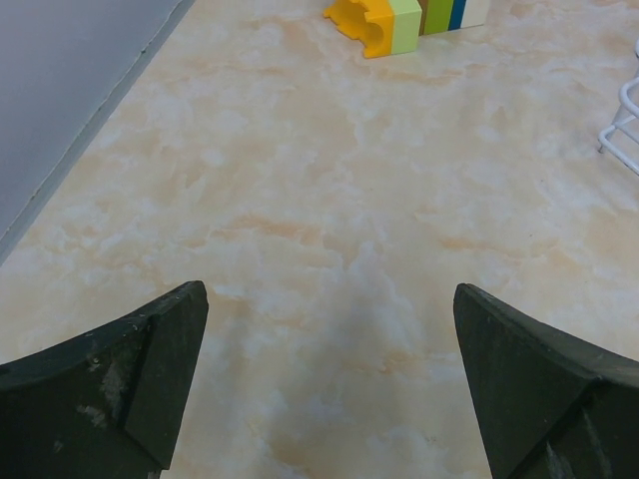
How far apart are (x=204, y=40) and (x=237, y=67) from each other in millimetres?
45

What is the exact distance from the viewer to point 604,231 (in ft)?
0.753

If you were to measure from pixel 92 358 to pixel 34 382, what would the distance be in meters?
0.016

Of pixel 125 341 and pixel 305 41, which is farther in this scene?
pixel 305 41

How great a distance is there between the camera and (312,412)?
19.6cm

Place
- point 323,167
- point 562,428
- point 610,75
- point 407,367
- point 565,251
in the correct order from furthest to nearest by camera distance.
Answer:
point 610,75 > point 323,167 > point 565,251 > point 407,367 > point 562,428

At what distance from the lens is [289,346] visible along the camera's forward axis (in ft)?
0.693

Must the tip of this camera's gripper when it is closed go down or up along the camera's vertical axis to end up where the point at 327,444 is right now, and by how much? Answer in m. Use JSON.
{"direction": "down", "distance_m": 0.071}

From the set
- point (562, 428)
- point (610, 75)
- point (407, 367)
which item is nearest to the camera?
point (562, 428)

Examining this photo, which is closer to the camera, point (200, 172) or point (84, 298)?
point (84, 298)

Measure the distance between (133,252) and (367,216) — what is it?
13.4 cm

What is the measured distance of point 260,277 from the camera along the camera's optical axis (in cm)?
23.1

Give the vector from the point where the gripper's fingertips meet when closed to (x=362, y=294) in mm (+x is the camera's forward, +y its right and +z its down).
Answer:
(73, 20, 9)

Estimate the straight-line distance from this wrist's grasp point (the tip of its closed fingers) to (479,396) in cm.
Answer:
5.7

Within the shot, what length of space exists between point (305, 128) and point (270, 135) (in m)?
0.023

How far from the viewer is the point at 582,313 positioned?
0.208 meters

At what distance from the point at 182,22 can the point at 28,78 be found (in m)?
0.122

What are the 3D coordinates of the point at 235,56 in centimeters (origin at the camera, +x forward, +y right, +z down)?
(32.4, -6.3, -13.7)

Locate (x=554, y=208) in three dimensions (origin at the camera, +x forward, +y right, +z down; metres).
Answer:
(0.239, 0.132, -0.018)

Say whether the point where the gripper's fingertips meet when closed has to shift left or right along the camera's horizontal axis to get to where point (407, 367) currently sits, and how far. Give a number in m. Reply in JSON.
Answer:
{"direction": "right", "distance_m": 0.039}

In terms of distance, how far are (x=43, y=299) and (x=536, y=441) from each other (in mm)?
243

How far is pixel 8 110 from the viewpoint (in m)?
0.294

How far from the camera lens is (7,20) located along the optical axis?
0.282 m

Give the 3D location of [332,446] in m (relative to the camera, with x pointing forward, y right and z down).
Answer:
(0.188, 0.006, 0.091)

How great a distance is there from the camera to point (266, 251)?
239mm

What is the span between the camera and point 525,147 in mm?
261

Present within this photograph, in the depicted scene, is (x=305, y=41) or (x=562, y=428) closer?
(x=562, y=428)
